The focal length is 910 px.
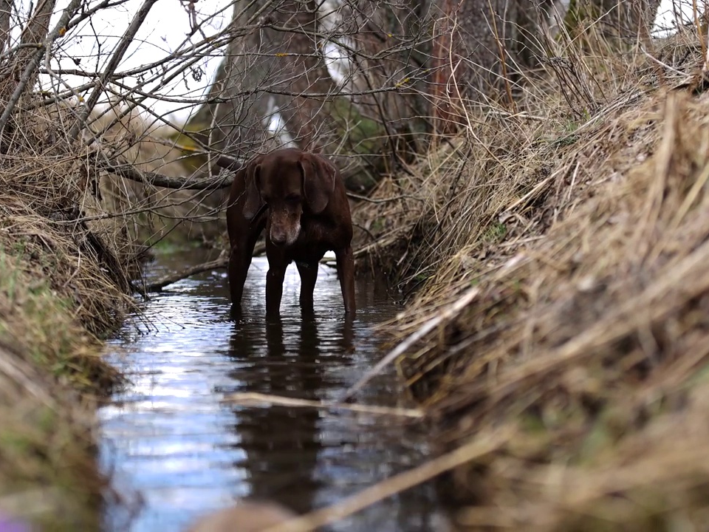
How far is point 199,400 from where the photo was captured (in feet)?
13.8

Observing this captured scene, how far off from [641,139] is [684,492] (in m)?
3.18

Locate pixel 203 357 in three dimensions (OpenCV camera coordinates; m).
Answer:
(-0.88, 0.53, 5.28)

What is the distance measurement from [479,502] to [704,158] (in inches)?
73.2

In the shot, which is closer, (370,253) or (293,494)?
(293,494)

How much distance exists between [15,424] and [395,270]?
6965mm

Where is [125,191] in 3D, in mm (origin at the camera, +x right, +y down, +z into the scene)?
(-1813, -587, 7141)

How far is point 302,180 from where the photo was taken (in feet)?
22.7

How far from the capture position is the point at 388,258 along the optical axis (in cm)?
995

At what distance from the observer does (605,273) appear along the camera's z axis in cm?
340

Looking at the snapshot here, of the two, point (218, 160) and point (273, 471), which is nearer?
point (273, 471)

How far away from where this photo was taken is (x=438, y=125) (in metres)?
10.4

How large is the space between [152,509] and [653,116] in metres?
3.45

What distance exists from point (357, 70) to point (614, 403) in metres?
6.15

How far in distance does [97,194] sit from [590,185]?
4.03 m

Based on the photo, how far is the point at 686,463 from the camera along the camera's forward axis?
2.32 m

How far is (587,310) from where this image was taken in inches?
128

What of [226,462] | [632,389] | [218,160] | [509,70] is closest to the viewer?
[632,389]

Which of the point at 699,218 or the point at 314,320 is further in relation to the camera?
the point at 314,320

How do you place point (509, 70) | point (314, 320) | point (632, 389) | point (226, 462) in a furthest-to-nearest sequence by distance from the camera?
point (509, 70)
point (314, 320)
point (226, 462)
point (632, 389)

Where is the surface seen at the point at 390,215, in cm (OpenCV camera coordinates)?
(41, -59, 1051)

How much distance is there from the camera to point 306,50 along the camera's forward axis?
12241mm

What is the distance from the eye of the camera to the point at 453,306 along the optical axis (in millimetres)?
4054
